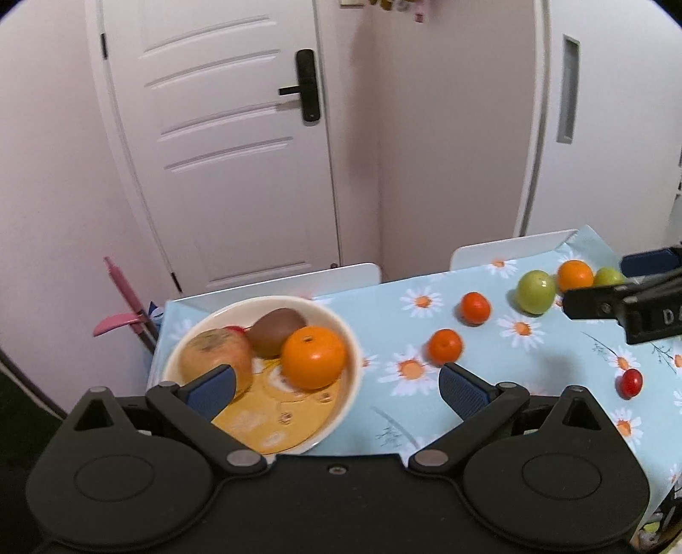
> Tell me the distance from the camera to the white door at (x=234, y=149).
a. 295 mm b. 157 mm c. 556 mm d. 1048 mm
d
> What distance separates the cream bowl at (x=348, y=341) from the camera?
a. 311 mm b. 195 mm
a
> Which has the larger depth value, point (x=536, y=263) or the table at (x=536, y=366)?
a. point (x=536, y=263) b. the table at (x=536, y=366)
a
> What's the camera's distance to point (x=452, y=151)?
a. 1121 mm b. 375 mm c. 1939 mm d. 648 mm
d
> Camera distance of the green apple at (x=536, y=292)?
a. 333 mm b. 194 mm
a
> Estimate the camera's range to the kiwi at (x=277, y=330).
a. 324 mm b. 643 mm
a
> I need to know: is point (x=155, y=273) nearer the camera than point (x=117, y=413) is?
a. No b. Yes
a
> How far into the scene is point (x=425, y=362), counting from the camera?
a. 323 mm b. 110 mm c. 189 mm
a
